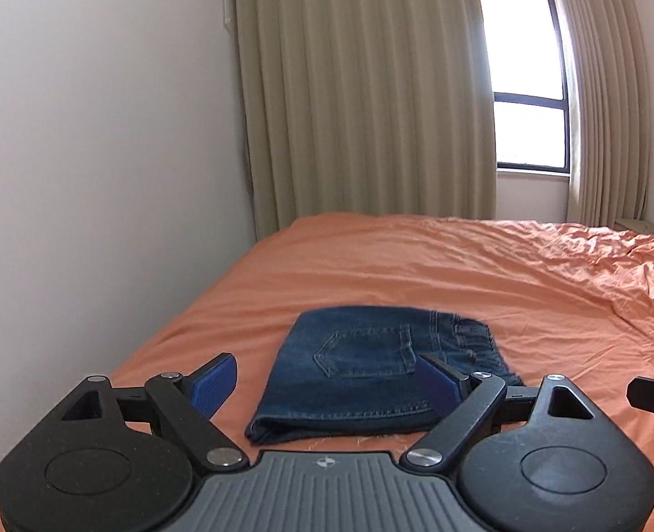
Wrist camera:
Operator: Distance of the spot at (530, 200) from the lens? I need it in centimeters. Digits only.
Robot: 170.4
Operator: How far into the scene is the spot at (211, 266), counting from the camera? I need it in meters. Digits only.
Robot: 1.448
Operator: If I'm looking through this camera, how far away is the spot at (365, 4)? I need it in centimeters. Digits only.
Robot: 134.9
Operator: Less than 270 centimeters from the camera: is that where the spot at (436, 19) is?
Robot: Yes
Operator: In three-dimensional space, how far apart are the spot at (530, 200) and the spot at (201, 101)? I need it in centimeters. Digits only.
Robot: 181.2
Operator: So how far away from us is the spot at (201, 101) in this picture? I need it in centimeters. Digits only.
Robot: 131.7
